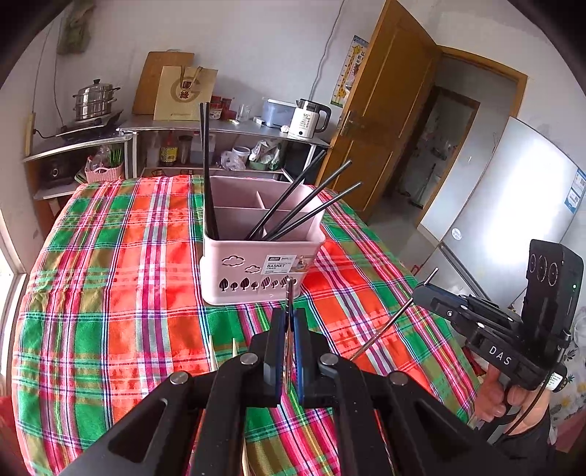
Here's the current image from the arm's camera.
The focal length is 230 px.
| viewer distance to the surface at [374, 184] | 177 cm |
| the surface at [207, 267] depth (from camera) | 26 cm |
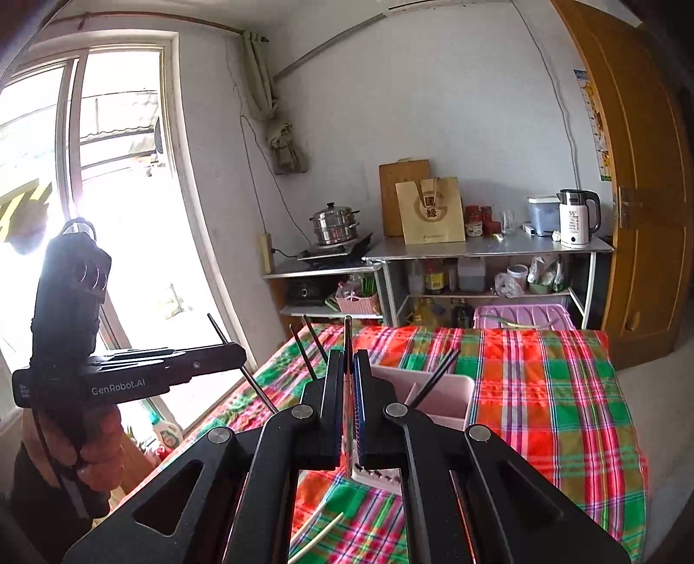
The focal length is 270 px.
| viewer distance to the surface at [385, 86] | 124 cm |
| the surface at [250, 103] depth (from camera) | 130 cm |
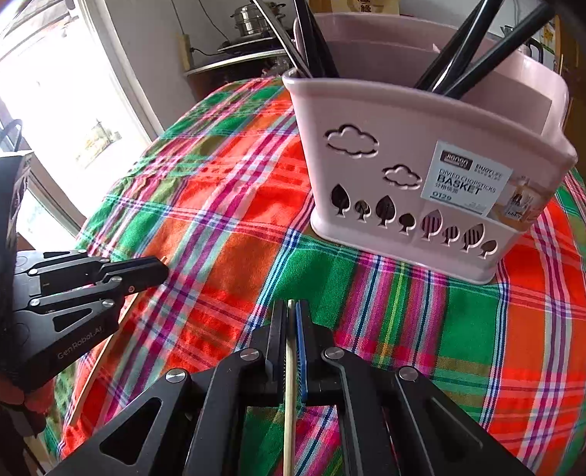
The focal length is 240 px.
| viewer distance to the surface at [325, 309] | 14 cm |
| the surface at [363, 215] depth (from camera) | 14 cm |
